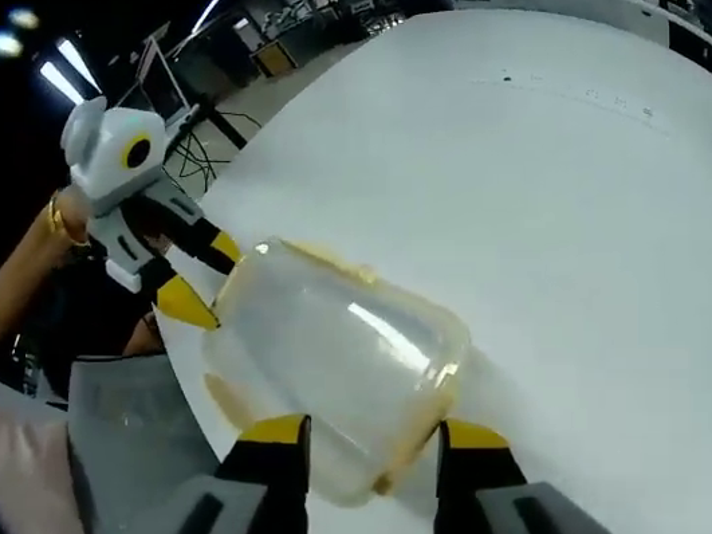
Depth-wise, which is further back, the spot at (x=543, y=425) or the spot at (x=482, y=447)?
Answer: spot at (x=543, y=425)
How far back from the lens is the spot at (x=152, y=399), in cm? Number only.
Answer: 26.7
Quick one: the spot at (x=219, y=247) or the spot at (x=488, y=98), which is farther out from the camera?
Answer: spot at (x=488, y=98)
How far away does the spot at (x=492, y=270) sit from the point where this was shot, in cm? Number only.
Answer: 19.0
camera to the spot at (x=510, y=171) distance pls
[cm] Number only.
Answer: 22.2
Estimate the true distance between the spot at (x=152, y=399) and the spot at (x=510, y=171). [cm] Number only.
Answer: 48.7
